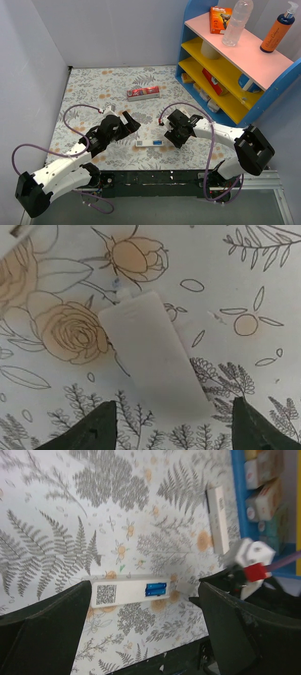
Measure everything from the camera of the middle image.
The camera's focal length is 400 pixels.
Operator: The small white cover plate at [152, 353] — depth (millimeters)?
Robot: Approx. 157 millimeters
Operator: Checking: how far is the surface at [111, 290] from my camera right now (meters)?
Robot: Approx. 0.14 meters
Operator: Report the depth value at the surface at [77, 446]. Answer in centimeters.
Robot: Approx. 10 centimeters
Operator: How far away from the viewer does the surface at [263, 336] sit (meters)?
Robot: Approx. 0.15 meters
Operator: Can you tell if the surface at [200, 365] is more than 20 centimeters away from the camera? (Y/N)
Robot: N
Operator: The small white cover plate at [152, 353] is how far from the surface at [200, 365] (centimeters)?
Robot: Approx. 2 centimeters
